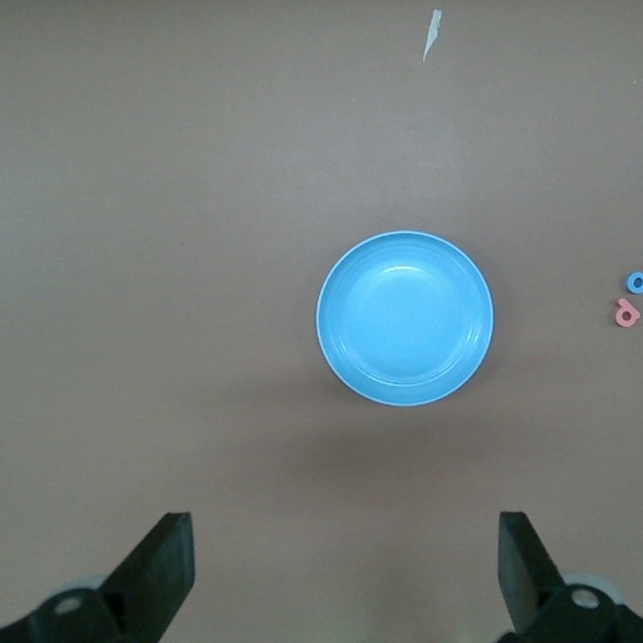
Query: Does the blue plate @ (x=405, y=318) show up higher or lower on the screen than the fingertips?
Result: Higher.
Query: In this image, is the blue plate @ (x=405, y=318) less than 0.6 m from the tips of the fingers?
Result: Yes.
